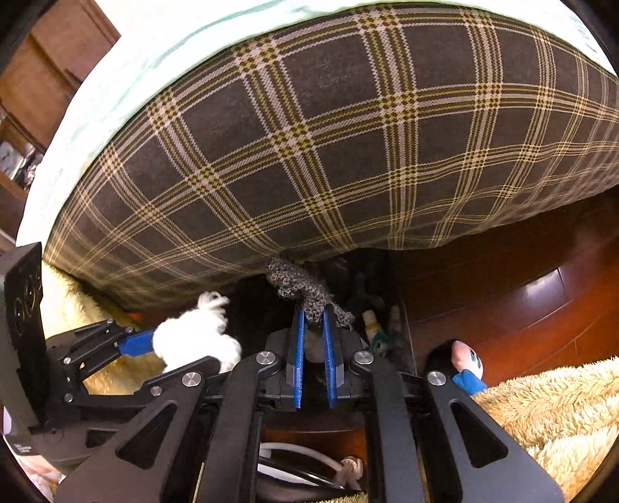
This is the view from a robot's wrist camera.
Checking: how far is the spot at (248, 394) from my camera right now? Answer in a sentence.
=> The z-distance from the camera to the spot at (248, 394) is 2.3 in.
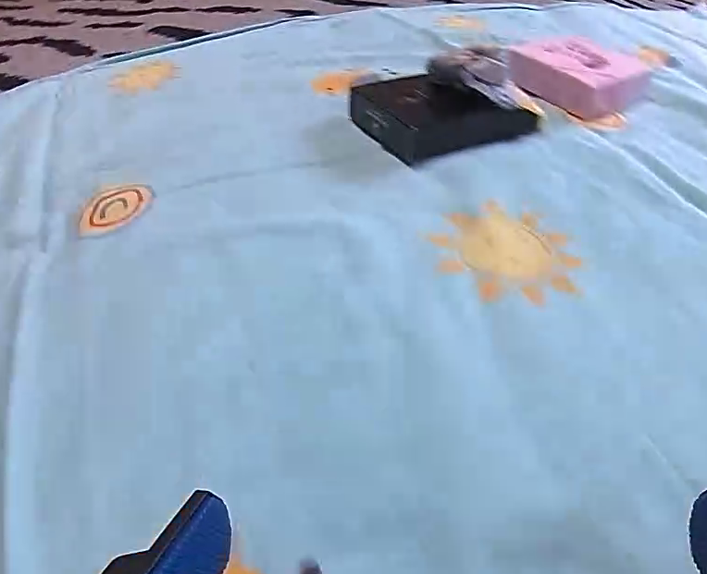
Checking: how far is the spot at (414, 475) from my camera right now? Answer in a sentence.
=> The z-distance from the camera to the spot at (414, 475) is 6.0 in.
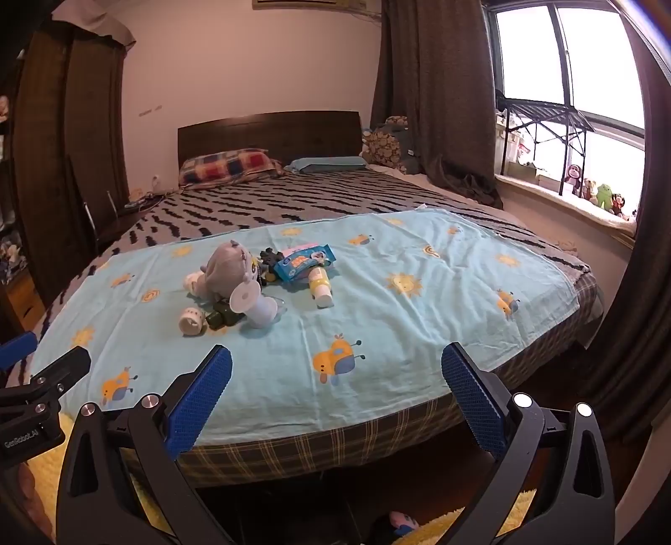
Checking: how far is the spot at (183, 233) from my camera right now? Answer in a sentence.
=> The z-distance from the camera to the spot at (183, 233) is 28.3 in.
